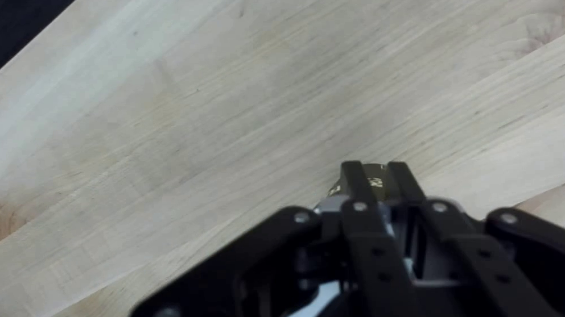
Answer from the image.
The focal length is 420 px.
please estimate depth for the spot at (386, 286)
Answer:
8.6 cm.
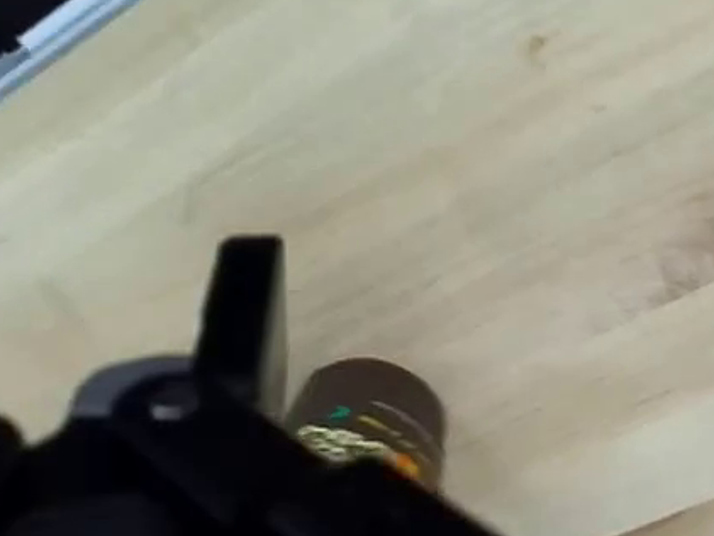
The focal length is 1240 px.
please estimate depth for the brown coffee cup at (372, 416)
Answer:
45.4 cm.
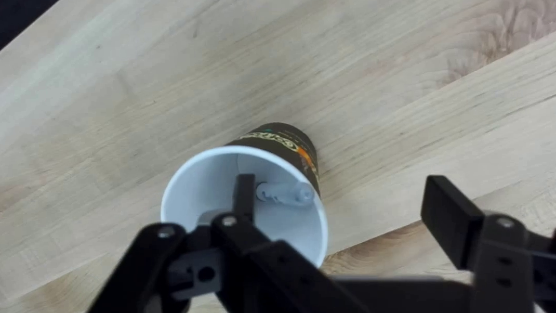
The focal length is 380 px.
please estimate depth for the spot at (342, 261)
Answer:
31.4 cm.
